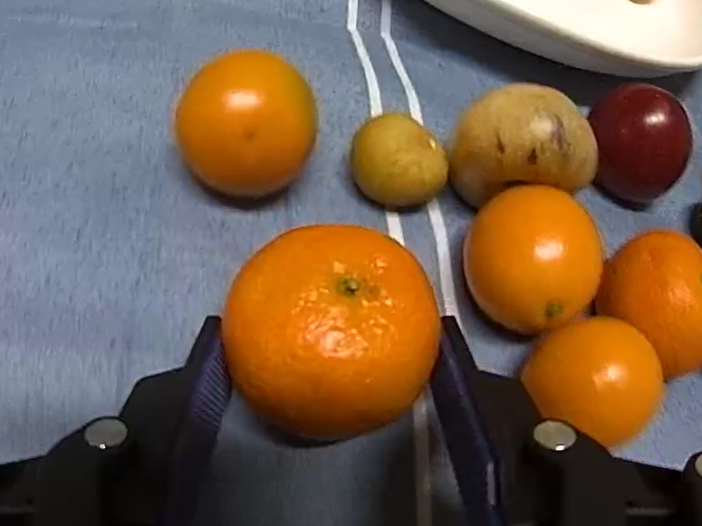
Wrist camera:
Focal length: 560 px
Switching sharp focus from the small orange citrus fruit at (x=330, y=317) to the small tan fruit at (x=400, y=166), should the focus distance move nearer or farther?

Farther.

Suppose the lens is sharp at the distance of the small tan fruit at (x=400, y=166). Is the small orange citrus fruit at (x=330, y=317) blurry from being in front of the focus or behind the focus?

In front of the focus.

